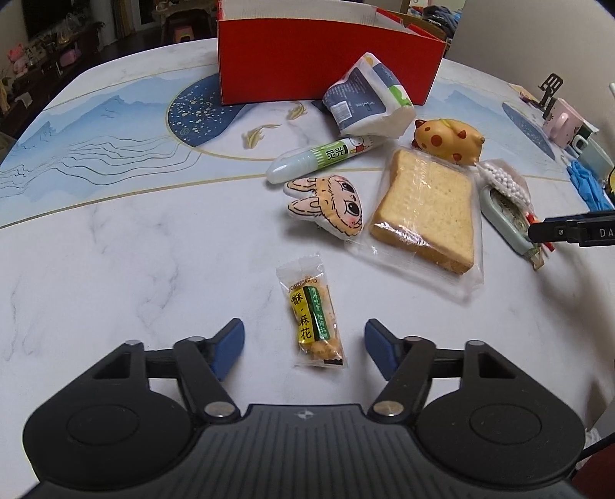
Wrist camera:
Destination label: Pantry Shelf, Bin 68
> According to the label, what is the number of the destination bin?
Bin 68
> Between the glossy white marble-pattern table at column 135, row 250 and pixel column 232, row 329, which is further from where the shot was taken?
glossy white marble-pattern table at column 135, row 250
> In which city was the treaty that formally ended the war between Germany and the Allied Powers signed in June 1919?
Versailles, France
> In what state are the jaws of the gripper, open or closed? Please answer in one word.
Open
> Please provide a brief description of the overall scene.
A black gripper with blue pads extends over a white marble-patterned table, with a small wrapped snack in front of it. Further back are a slice of bread in clear packaging, a cartoon rabbit-like figure, a tube-shaped item, a crumpled packet and a red box. Cups and a blue item are visible along the right side.
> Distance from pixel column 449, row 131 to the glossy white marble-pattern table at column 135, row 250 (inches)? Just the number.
12.1
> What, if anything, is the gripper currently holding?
The gripper is not holding anything.
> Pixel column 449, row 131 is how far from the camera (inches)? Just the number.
9.7
